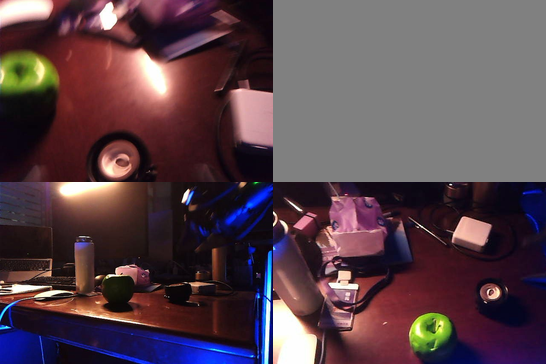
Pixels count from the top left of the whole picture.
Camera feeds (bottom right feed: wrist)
1. I need the width of the apple at (x=432, y=337). Answer in cm. Tell me briefly.
Something like 7.8cm.
2. Please report the distance between the lens and the apple at (x=432, y=337). Answer in cm. Answer in a sentence.
I'd say 39.5cm.
